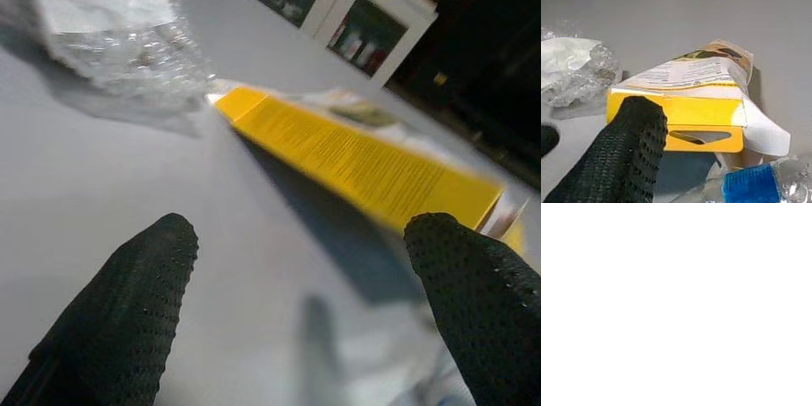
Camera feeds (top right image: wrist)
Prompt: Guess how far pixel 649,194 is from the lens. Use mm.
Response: roughly 86 mm

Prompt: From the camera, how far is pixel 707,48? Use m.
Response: roughly 0.295 m

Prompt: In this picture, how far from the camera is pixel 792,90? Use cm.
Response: roughly 29.3 cm

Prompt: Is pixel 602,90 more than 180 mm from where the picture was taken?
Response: yep

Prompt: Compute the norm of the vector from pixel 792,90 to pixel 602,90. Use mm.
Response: roughly 184 mm

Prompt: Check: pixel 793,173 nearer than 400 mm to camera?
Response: yep

